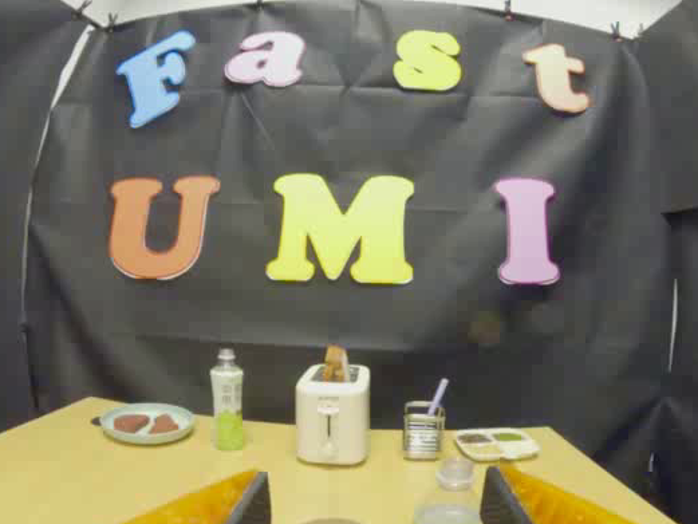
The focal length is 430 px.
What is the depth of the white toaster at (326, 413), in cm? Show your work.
Physical size ≈ 11.9 cm
Endpoints: (294, 413), (367, 415)
Apparent size = √((367 - 294)² + (415 - 413)²) = 73 px
Depth = focal length · physical size / apparent size = 430 · 11.9 / 73 = 70.1 cm
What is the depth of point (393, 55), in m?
1.038
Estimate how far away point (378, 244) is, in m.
1.007
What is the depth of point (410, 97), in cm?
103.7
